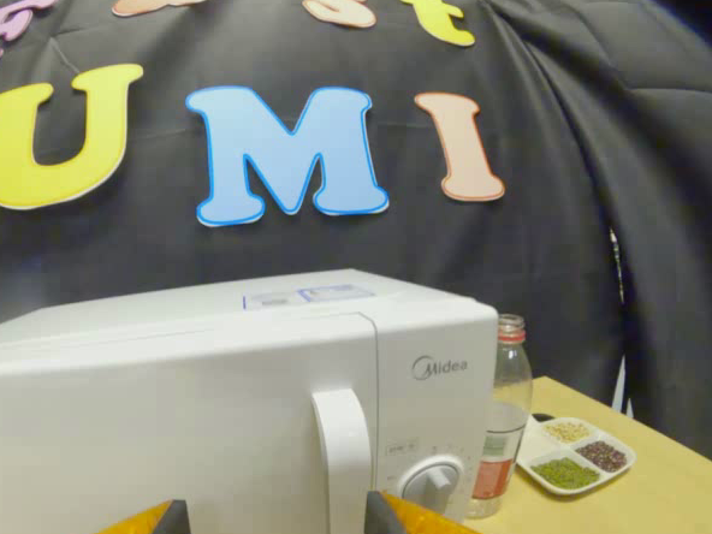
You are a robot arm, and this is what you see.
Q: How far away does the white microwave at [176, 440] sit from the point where this was shot?
a: 281 millimeters
b: 158 millimeters
A: b
Q: How far away does pixel [496, 334] sit from the point where this was shot?
a: 707 millimeters
b: 209 millimeters
c: 114 millimeters
d: 384 millimeters
A: b
Q: How far away does pixel [69, 129] sit from the point where this was shot?
a: 1001 millimeters
b: 529 millimeters
c: 1894 millimeters
d: 3584 millimeters
A: b
Q: How far away does pixel [462, 506] sit from the point where this was shot?
a: 221 millimeters
b: 319 millimeters
A: a
